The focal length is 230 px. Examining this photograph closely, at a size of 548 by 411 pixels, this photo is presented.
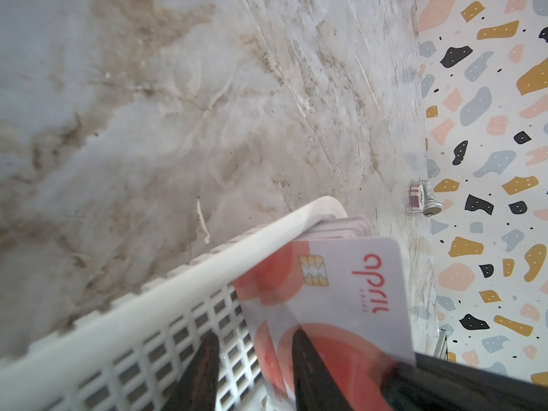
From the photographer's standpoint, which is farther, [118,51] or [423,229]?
[423,229]

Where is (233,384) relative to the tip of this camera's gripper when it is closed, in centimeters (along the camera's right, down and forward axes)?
(-1.0, 2.2, 1.0)

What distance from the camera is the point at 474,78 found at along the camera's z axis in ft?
1.54

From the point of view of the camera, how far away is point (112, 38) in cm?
7.7

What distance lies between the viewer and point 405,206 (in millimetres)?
337

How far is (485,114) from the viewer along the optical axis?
0.47 m

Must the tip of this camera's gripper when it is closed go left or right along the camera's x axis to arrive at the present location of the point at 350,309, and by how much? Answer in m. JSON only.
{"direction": "right", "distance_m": 0.033}

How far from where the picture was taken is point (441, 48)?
49.2cm

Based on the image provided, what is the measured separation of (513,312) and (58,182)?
68.9 cm

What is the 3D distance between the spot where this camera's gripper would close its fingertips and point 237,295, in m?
0.02

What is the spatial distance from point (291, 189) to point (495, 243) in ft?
1.75

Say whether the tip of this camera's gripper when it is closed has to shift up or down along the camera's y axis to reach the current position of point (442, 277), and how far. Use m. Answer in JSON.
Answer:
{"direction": "down", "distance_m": 0.093}

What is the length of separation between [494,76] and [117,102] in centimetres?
60.7

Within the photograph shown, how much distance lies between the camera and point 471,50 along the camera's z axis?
0.47 meters

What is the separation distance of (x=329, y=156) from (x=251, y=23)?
3.84 inches

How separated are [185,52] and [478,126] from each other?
56.7cm

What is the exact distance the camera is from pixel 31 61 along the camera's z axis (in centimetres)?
6.1

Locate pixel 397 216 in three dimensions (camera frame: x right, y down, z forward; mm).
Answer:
(153, 14, 305)

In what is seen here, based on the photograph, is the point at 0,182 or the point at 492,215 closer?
the point at 0,182

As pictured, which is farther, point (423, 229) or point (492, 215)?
point (492, 215)

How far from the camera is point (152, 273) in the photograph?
0.08 metres

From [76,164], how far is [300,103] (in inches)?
5.16

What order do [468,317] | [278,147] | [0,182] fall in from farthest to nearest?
[468,317] → [278,147] → [0,182]

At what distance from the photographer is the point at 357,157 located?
0.734 feet

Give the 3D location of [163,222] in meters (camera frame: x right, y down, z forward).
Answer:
(-0.043, 0.006, 0.085)

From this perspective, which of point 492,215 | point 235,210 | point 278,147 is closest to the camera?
point 235,210

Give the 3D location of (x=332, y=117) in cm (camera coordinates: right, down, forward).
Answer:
(4.6, -6.5, 19.2)
